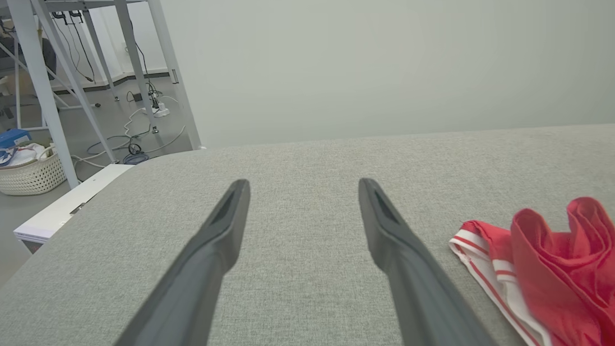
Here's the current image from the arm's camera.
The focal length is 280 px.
[request] Please determine how far apart the garment seen at (567, 258) and the white basket seen at (24, 170) are.
A) 3.13 m
B) 2.18 m
C) 1.52 m
D) 4.49 m
[reply] C
[request] Which one is farther, camera-wise: the white basket seen at (24, 170) or the garment seen at (567, 258)?
A) the garment
B) the white basket
[reply] B
[request] How far are the spot at pixel (306, 85) and the spot at pixel (18, 220) from each other?
A) 1.19 m
B) 0.55 m
C) 0.81 m
[reply] A
[request] is the spot at pixel (18, 220) further away than 0.7 m from cam
A) Yes
B) No
[reply] A
[request] Compare the depth of the spot at pixel (545, 229) and the spot at pixel (435, 53). Which is farther?
A) the spot at pixel (545, 229)
B) the spot at pixel (435, 53)
[reply] B
[request] Does the spot at pixel (170, 56) or the spot at pixel (543, 211) sit farther from the camera?
A) the spot at pixel (170, 56)
B) the spot at pixel (543, 211)
[reply] A
